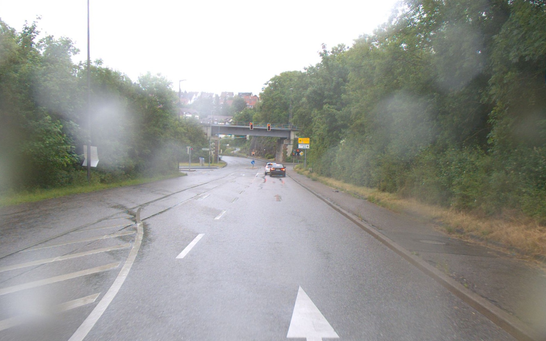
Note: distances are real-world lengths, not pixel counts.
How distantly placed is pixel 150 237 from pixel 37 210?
7.13 metres

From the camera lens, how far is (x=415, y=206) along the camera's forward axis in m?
17.4

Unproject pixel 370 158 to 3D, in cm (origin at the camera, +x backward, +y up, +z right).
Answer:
(-2945, 67, 545)

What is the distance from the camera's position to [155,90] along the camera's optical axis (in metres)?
42.5

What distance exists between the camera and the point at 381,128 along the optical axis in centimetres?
3277

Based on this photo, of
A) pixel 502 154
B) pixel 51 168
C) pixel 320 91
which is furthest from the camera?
pixel 320 91

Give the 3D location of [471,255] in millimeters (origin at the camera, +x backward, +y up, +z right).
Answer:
(-8778, -1355, 3331)

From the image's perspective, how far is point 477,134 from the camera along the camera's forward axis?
17.3 metres

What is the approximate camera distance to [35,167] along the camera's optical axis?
2538 centimetres

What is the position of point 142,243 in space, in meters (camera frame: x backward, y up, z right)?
(-9.87, -1.30, -2.43)

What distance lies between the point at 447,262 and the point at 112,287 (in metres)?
4.71

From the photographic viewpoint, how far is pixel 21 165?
2547cm

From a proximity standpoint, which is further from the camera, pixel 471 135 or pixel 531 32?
pixel 471 135

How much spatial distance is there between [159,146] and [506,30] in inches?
1522

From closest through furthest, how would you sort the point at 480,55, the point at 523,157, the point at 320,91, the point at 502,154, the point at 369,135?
the point at 523,157, the point at 502,154, the point at 480,55, the point at 369,135, the point at 320,91

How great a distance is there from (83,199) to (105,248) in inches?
475

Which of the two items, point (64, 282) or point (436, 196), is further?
point (436, 196)

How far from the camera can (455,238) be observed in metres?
11.0

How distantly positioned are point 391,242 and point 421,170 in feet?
32.3

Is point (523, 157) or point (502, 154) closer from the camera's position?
point (523, 157)

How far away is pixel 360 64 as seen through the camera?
1059 inches

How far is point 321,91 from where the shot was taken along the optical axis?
47458mm

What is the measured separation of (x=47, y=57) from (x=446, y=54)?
21.6 meters
